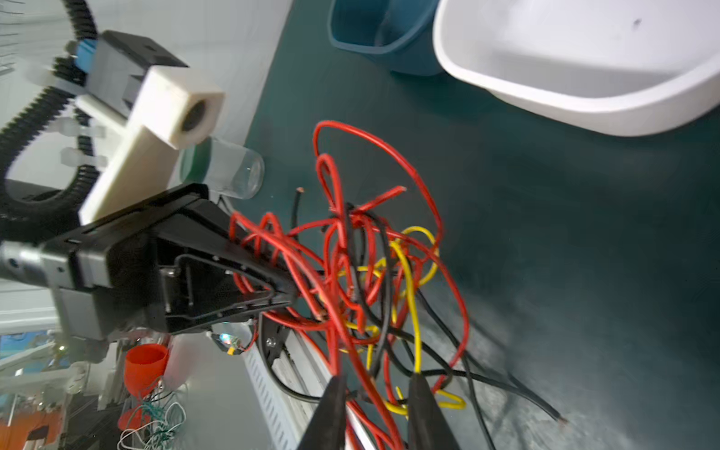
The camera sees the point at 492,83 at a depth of 0.165 meters.
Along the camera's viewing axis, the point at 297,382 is 0.369 meters out.
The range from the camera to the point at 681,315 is 0.140 meters.
